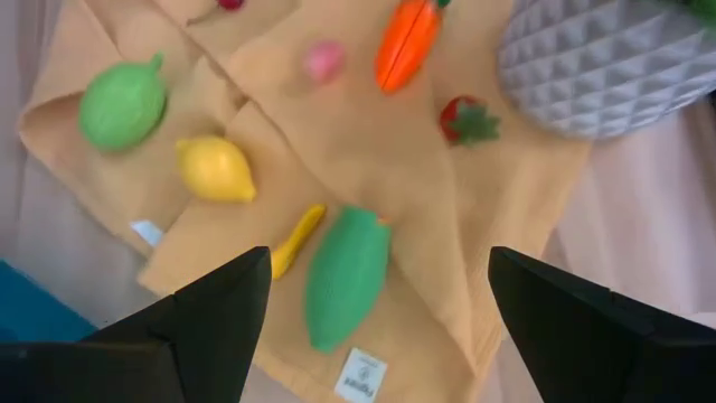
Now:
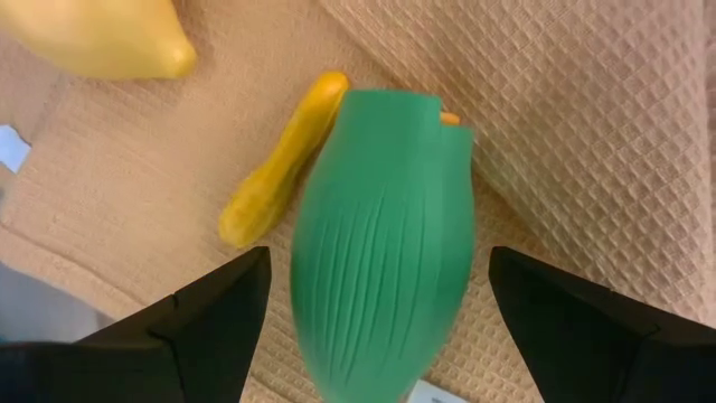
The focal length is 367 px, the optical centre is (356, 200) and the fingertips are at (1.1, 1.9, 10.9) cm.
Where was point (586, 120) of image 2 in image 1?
[417, 225]
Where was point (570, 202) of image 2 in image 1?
[413, 258]
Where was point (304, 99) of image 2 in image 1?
[306, 213]
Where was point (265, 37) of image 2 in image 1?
[287, 188]
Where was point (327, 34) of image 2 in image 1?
[314, 188]
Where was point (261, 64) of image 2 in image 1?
[283, 199]
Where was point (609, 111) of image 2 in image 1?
[424, 222]
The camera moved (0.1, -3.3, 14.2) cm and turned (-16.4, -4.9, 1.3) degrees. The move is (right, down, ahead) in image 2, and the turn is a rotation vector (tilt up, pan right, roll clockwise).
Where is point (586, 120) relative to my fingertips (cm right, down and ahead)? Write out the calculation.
Same point in image 1: (417, 225)
Lens distortion: small
Without the rotation = (417, 225) rotated by (16.4, 4.9, -1.3) degrees = (451, 116)
Parallax in x = 451 - 586 = -135 px
Pixels from centre = 451 - 356 = 95 px
Depth = (focal length * move right - pixels from centre * move ahead) / parallax = (367 * 0.1 - 95 * 14.2) / (-135) = (36.7 - 1349) / (-135) = -1312.3 / (-135) = 9.7 cm
Right of the camera = (x - centre x) * depth / focal length = (586 - 356) * 9.7 / 367 = 6.1 cm
Down from the camera = (y - centre y) * depth / focal length = (120 - 200) * 9.7 / 367 = -2.1 cm
Offset = (right, down, depth) - fingertips = (6.1, -2.1, 9.7) - (1.1, 1.9, 10.9) = (5.0, -4.0, -1.2) cm
Between the fingers? no
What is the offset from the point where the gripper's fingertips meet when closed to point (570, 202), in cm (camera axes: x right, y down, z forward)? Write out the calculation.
Same point in image 1: (413, 258)
Lens distortion: small
Without the rotation = (413, 258) rotated by (16.4, 4.9, -1.3) degrees = (446, 151)
Parallax in x = 446 - 570 = -124 px
Pixels from centre = 446 - 356 = 90 px
Depth = (focal length * move right - pixels from centre * move ahead) / parallax = (367 * 0.1 - 90 * 14.2) / (-124) = (36.7 - 1278) / (-124) = -1241.3 / (-124) = 10.0 cm
Right of the camera = (x - centre x) * depth / focal length = (570 - 356) * 10.0 / 367 = 5.8 cm
Down from the camera = (y - centre y) * depth / focal length = (202 - 200) * 10.0 / 367 = 0.1 cm
Offset = (right, down, depth) - fingertips = (5.8, 0.1, 10.0) - (1.1, 1.9, 10.9) = (4.7, -1.8, -0.9) cm
Between the fingers? no
